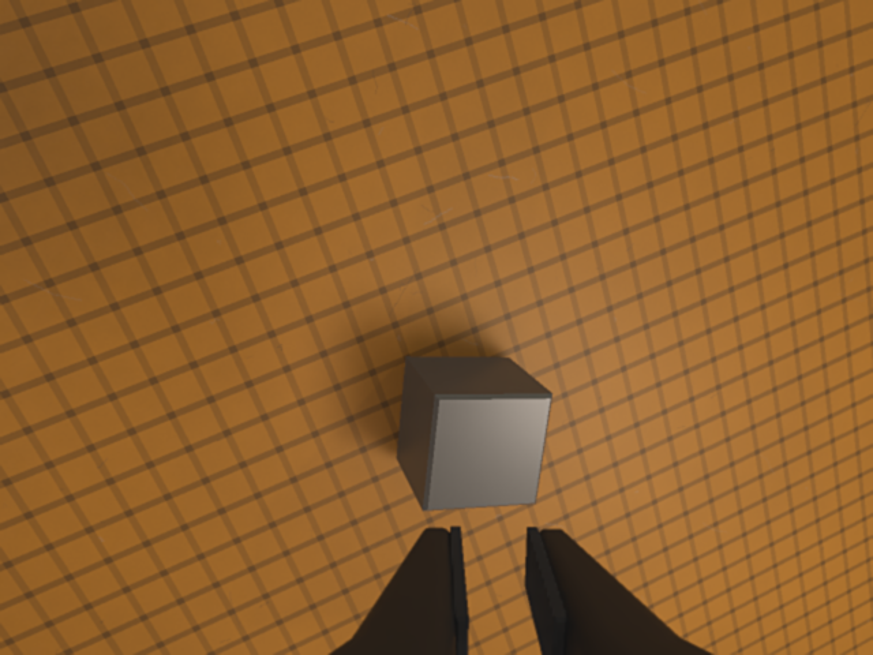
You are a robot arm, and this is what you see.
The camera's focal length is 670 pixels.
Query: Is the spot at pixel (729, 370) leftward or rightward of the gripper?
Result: right
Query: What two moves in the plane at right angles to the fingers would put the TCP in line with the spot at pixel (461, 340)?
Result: 0.1 cm to the left, then 1.8 cm up
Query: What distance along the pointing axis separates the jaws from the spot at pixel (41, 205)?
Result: 5.5 cm
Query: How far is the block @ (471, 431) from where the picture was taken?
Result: 16.2 cm
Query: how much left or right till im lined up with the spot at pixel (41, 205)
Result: 9.7 cm to the left
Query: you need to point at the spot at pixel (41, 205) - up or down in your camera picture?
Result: up
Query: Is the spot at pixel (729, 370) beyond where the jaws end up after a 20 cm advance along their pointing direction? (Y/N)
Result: N
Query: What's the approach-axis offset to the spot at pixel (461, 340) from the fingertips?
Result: 8.7 cm
